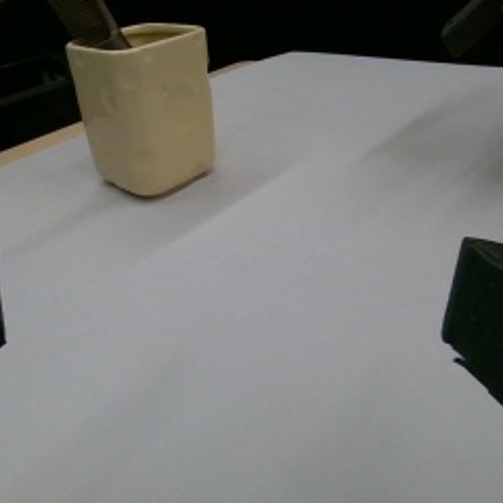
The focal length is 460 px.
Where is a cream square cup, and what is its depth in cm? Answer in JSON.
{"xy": [143, 82], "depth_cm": 29.9}
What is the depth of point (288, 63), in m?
0.643
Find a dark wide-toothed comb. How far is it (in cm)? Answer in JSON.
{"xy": [103, 34], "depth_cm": 31.2}
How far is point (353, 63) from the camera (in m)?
0.607
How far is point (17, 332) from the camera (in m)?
0.248
